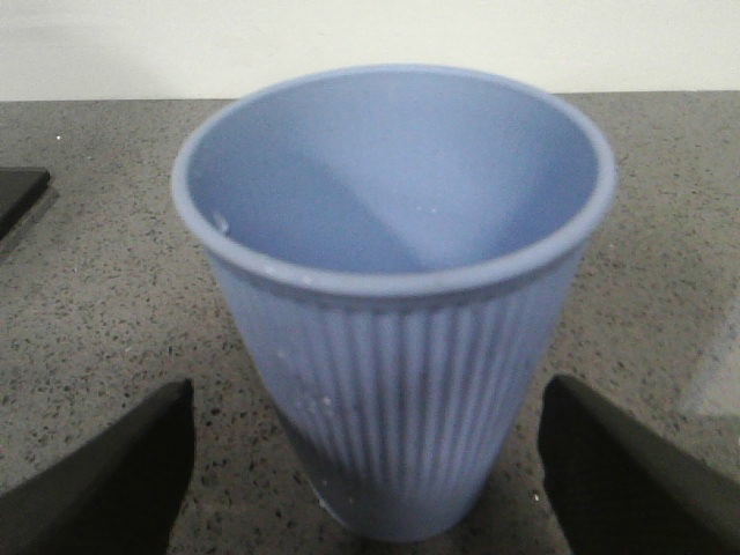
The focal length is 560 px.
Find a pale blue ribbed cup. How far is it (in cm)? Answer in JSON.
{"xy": [394, 219], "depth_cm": 15.2}
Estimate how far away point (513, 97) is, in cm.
13.1
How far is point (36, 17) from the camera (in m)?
0.372
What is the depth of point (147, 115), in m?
0.376
